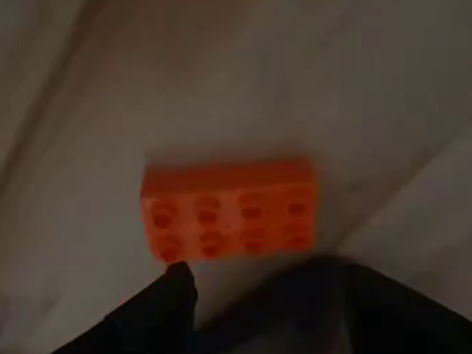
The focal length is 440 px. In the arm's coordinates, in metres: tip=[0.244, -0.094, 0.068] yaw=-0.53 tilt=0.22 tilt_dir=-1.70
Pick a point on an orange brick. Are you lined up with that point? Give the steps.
Orange brick: pixel (223, 210)
Spot straight below the gripper: (245, 168)
Offset right in the picture ≈ -0.009 m
Offset up in the picture ≈ -0.014 m
Picture right, in the arm's axes = (cos(yaw), sin(yaw)) = (cos(-0.53), sin(-0.53)) = (0.863, -0.506)
Picture up, in the arm's axes = (-sin(yaw), cos(yaw)) = (0.506, 0.863)
Move = offset right × picture right + offset up × picture up = -0.009 × (0.863, -0.506) + (-0.014) × (0.506, 0.863) = (-0.015, -0.008) m
New position = tip + move = (0.244, -0.094) + (-0.015, -0.008) = (0.229, -0.102) m
Distance to move = √((-0.015)² + (-0.008)²) = 0.017 m
Lined up (within 0.02 m)? 0.017 < 0.02, so yes
